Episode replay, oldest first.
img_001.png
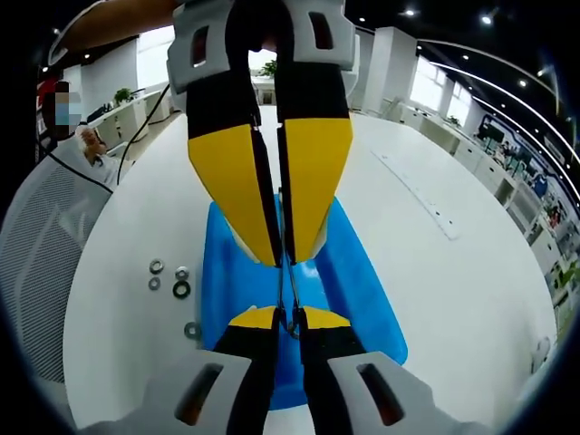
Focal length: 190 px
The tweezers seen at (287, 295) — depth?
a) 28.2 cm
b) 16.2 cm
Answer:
b
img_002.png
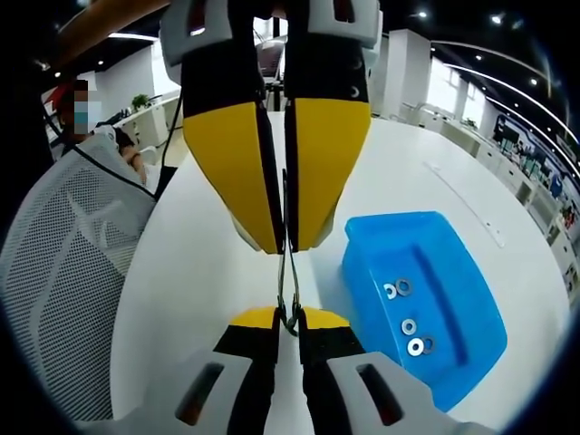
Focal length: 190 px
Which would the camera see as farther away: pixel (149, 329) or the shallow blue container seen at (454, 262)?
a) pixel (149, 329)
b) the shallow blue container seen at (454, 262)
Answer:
b
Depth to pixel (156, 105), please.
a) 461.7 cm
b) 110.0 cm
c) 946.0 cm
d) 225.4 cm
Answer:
d
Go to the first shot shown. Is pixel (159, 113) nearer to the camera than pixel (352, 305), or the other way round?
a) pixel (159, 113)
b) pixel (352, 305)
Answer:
b
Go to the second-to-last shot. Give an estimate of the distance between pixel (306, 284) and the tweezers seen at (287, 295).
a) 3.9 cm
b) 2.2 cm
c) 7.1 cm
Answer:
b
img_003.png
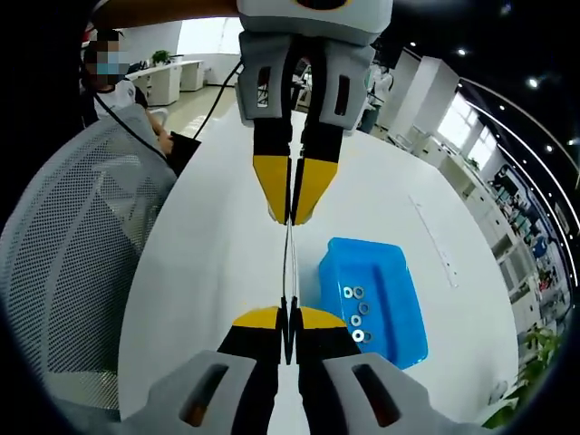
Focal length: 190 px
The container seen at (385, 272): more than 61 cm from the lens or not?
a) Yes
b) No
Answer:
b
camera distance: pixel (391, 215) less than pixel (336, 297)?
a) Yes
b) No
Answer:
b
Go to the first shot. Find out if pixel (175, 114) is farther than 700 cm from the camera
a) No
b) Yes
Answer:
a
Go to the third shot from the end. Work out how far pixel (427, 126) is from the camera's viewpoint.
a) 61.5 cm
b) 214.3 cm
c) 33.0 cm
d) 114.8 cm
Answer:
b
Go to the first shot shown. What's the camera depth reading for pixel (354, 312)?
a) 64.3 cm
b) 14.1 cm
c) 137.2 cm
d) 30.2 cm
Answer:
b
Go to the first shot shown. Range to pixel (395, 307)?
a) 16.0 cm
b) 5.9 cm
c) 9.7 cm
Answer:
a
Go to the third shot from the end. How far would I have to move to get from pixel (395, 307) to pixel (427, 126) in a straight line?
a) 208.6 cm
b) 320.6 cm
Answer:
b
